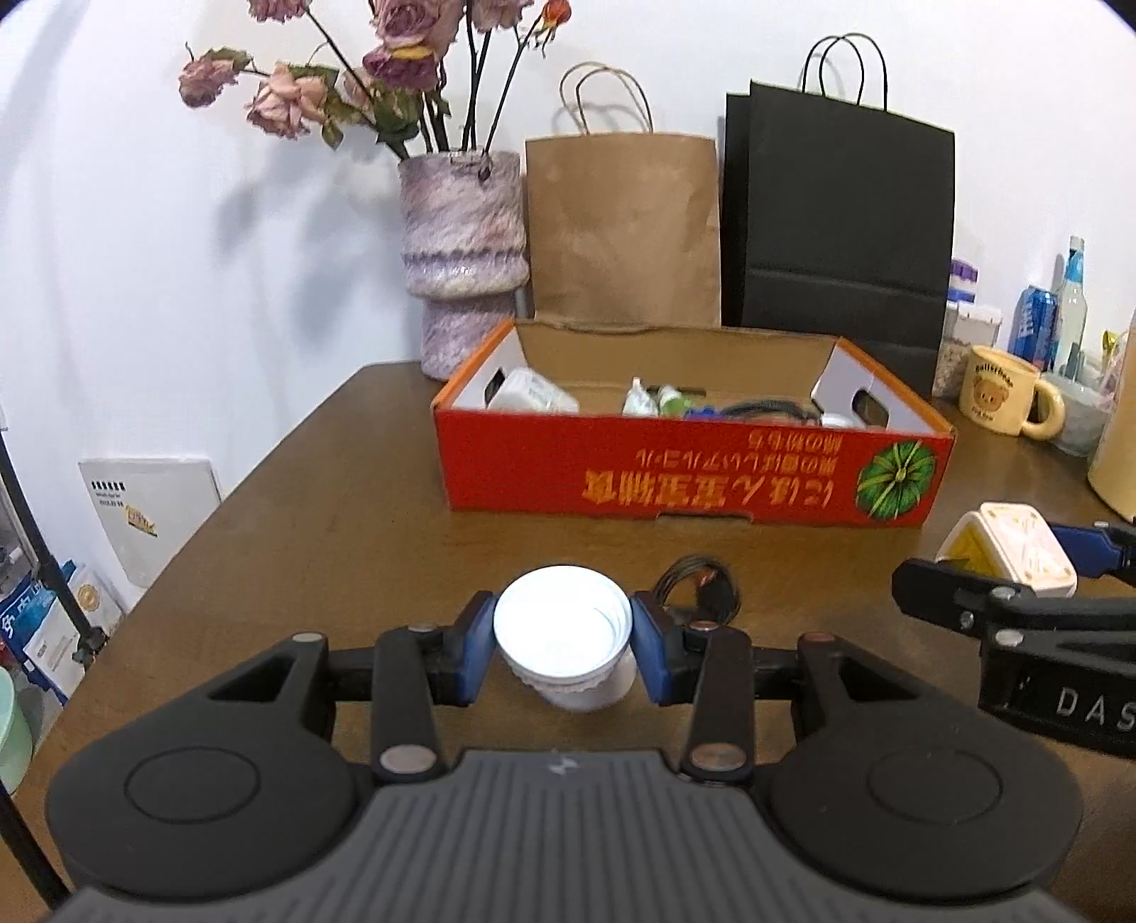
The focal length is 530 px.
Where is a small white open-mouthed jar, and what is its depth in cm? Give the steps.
Pixel: (561, 640)
Edge pixels: (498, 645), (630, 633)
Size in the image = sqrt((630 - 498)^2 + (645 - 633)^2) = 133 px
Actual size ≈ 3.5 cm
Depth = focal length * actual size / size in the image = 530 * 3.5 / 133 = 13.9 cm
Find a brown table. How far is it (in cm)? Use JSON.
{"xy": [320, 512], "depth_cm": 33.9}
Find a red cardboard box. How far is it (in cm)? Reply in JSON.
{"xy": [682, 476], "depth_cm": 30.8}
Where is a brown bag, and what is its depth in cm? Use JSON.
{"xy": [625, 228], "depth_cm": 51.6}
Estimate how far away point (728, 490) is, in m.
0.310
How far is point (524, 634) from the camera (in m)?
0.136
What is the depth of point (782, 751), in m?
0.177
